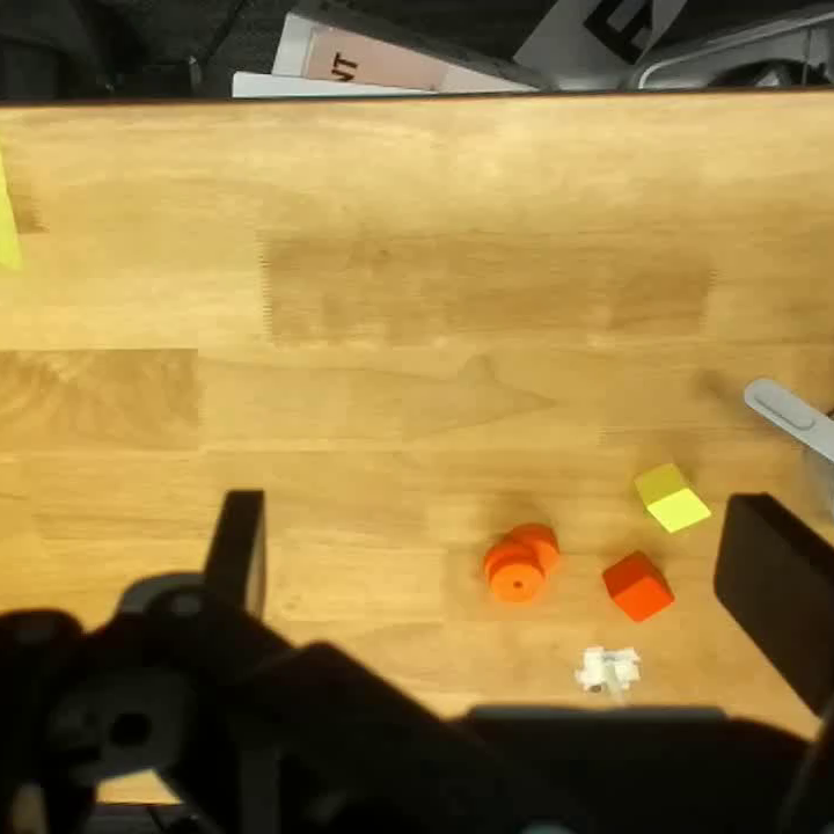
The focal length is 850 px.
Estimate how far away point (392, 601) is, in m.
0.64
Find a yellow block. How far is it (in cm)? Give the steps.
Location: (675, 505)
Opposite edges: (649, 471), (689, 525)
Size in pixels = √((689 − 649)² + (525 − 471)²) = 67 px
True size ≈ 4.2 cm
Distance = focal length × true size ÷ size in pixels = 850 × 4.2 ÷ 67 = 53.3 cm
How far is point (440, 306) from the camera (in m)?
0.52
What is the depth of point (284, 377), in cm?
55.2
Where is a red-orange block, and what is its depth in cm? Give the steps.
Location: (638, 589)
Opposite edges: (621, 561), (654, 614)
Size in pixels = √((654 − 621)² + (614 − 561)²) = 62 px
True size ≈ 4.1 cm
Distance = focal length × true size ÷ size in pixels = 850 × 4.1 ÷ 62 = 56.2 cm
